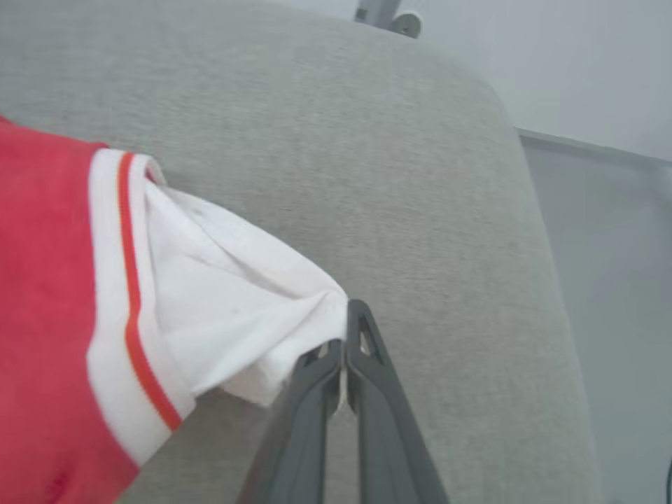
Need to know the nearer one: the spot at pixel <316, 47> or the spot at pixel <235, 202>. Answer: spot at pixel <235, 202>
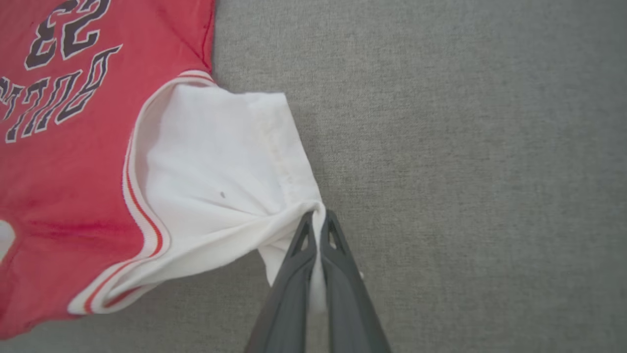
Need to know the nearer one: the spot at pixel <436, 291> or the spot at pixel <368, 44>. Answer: spot at pixel <436, 291>
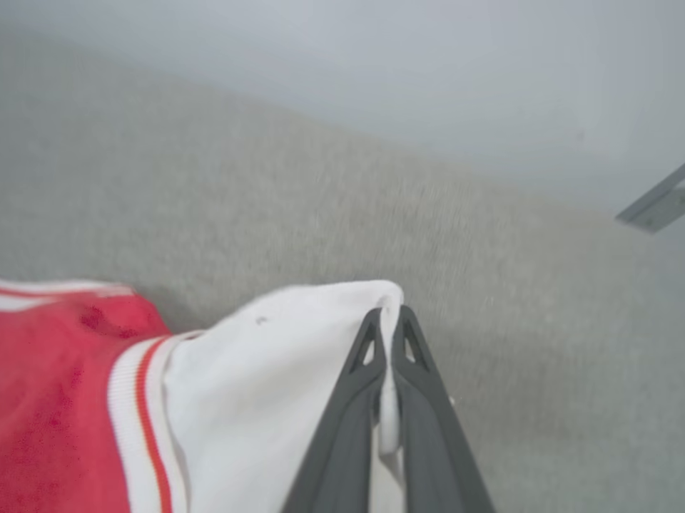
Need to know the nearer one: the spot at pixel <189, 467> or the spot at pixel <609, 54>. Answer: spot at pixel <189, 467>
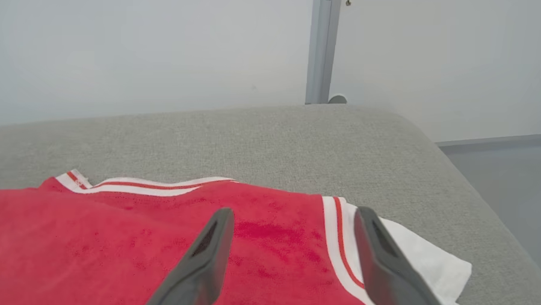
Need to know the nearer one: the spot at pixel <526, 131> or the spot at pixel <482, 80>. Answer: spot at pixel <482, 80>
